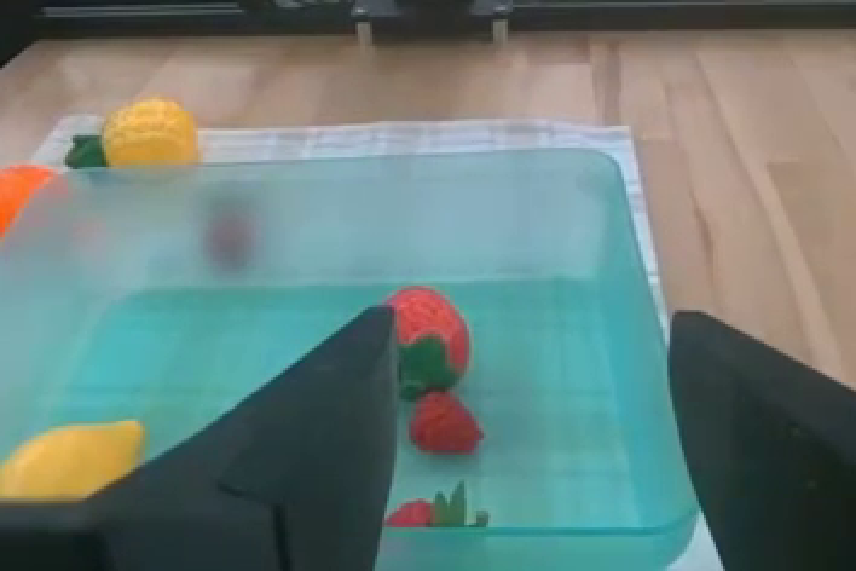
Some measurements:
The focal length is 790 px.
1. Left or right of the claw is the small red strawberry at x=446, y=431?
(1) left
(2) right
1
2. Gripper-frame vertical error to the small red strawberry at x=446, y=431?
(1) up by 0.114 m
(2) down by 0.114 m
2
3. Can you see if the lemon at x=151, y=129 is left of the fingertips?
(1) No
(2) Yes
2
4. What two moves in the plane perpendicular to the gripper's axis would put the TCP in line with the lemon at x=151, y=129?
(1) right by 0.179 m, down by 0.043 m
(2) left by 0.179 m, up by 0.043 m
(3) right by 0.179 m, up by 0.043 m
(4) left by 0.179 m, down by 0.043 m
4
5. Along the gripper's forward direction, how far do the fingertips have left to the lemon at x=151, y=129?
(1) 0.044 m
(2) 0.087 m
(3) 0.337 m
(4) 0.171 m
3
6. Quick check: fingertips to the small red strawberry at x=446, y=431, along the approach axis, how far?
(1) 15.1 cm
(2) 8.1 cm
1
